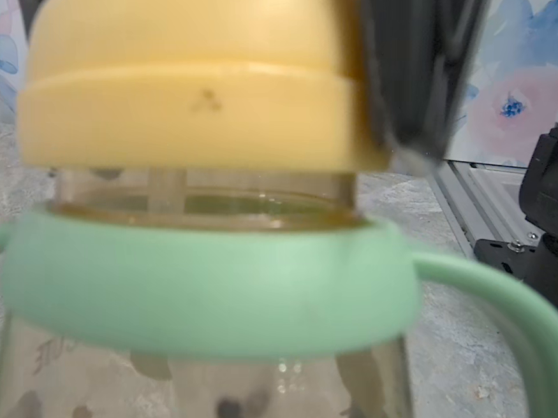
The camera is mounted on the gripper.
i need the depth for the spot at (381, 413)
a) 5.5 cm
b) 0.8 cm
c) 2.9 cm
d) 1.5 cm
a)
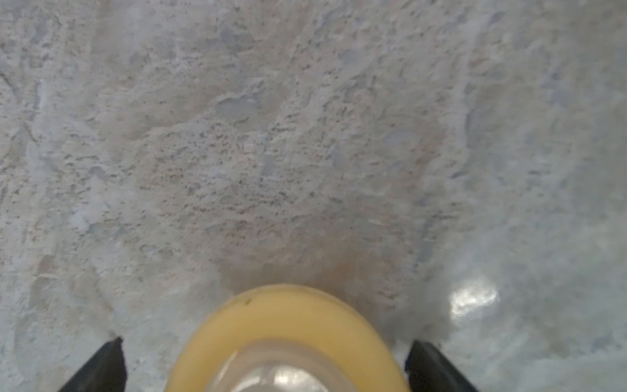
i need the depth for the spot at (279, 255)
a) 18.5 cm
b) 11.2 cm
b)
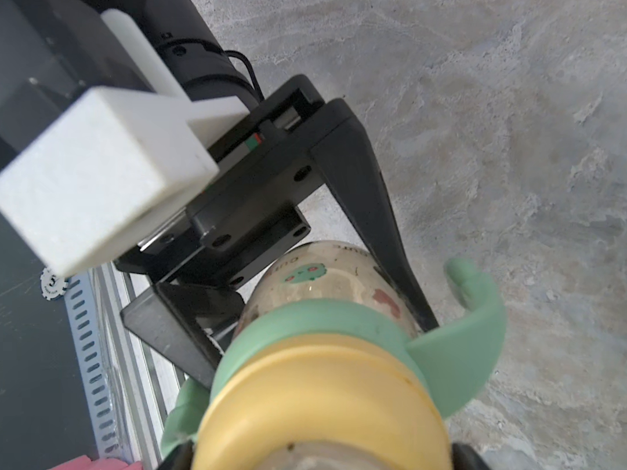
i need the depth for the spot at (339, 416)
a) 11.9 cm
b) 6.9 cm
b)
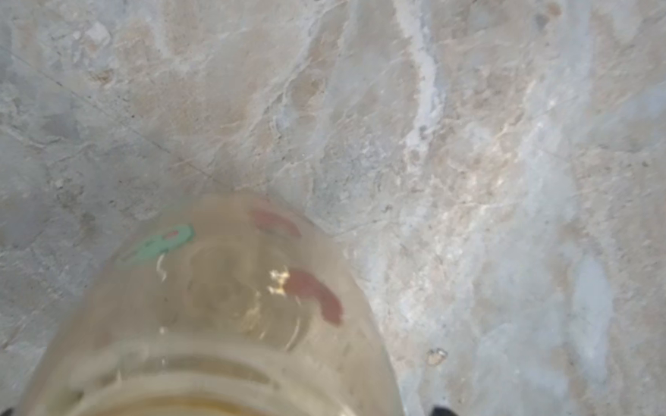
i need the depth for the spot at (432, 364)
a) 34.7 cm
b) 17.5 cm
b)
